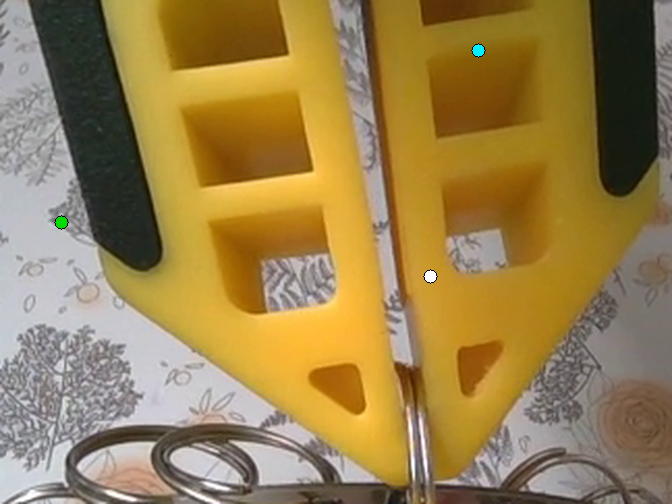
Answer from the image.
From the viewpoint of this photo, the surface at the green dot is 36.3 centimetres away.
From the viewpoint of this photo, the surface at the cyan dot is 7.5 centimetres away.
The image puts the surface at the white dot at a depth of 8.1 centimetres.
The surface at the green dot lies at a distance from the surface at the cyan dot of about 31.6 centimetres.
